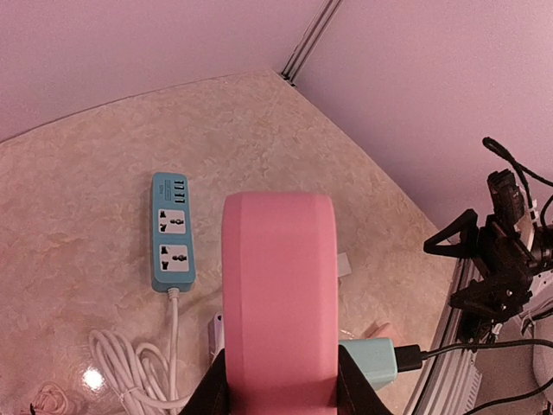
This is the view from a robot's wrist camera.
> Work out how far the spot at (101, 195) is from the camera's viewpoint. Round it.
37 cm
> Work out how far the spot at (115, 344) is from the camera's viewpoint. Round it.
24 cm
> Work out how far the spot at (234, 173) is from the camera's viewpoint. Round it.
50 cm
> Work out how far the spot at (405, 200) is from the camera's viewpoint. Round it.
70 cm
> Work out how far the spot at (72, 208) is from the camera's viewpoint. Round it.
33 cm
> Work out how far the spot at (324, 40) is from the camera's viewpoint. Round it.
75 cm
